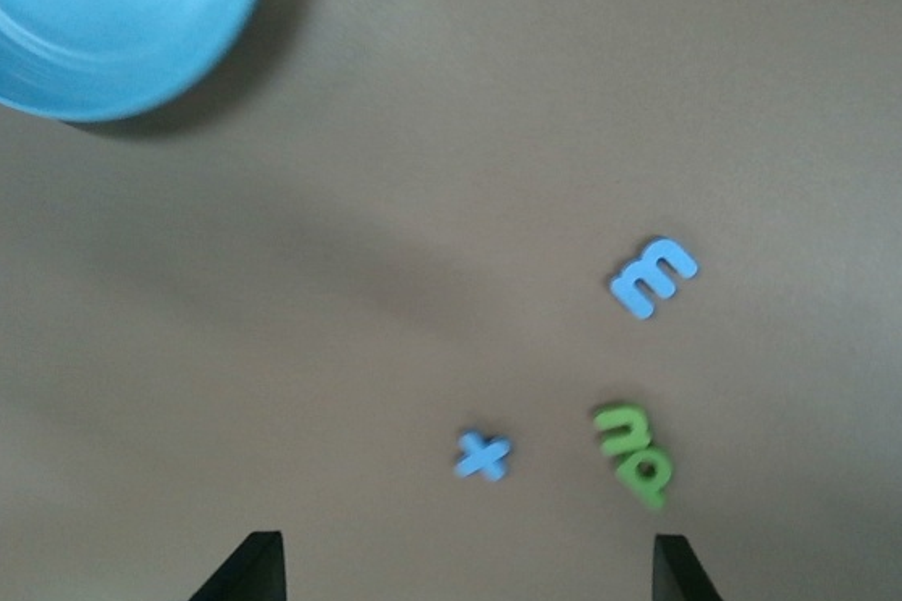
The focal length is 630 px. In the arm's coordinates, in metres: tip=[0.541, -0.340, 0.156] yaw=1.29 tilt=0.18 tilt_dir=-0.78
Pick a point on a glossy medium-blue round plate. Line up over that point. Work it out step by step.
Glossy medium-blue round plate: pixel (102, 26)
Spot straight below the gripper: (514, 378)
Offset right in the image ~ -0.184 m
Offset up in the image ~ 0.171 m
Image right, in the arm's axes = (cos(yaw), sin(yaw)) = (cos(1.29), sin(1.29)) = (0.277, 0.961)
Image up, in the arm's axes = (-sin(yaw), cos(yaw)) = (-0.961, 0.277)
Move = offset right * image right + offset up * image up = -0.184 * (0.277, 0.961) + 0.171 * (-0.961, 0.277) = (-0.215, -0.129) m
Goal = tip + move = (0.541, -0.340) + (-0.215, -0.129) = (0.326, -0.469) m
Length of the move = sqrt((-0.215)**2 + (-0.129)**2) = 0.251 m
Lined up before moving (within 0.02 m)? 0.251 >= 0.02, so no
